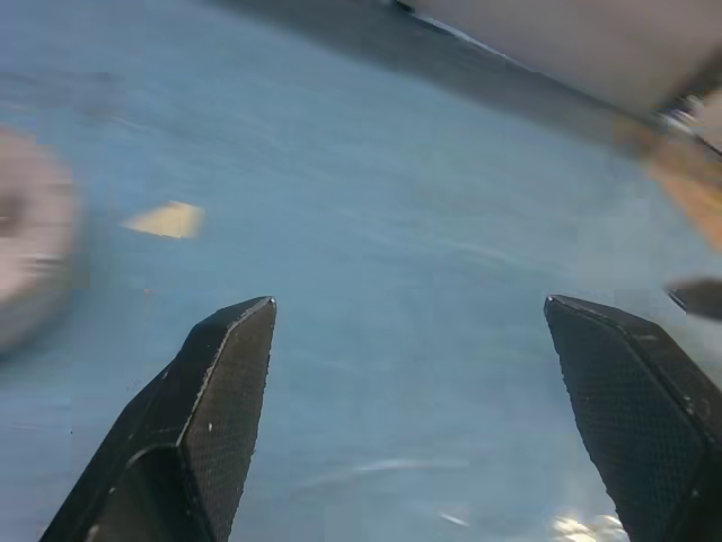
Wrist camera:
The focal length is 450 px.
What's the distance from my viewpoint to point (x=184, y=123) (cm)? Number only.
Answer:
27.0
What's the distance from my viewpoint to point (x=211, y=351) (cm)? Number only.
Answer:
7.2
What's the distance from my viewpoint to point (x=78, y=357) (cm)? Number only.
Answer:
15.6
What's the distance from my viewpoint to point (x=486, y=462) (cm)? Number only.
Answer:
19.5
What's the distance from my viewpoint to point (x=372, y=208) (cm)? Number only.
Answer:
28.8
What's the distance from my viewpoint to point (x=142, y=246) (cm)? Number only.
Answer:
19.7
